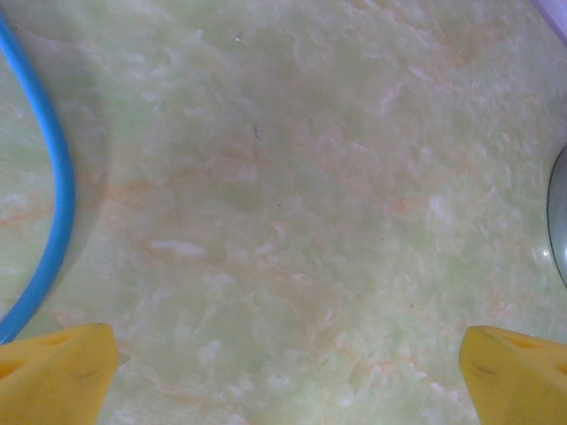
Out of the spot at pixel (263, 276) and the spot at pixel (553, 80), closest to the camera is the spot at pixel (263, 276).
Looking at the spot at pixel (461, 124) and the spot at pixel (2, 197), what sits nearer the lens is the spot at pixel (2, 197).
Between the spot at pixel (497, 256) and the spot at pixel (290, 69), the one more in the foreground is the spot at pixel (290, 69).
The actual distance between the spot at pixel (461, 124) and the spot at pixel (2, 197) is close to 34.9 centimeters.
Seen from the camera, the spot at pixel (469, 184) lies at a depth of 32.2 centimeters.
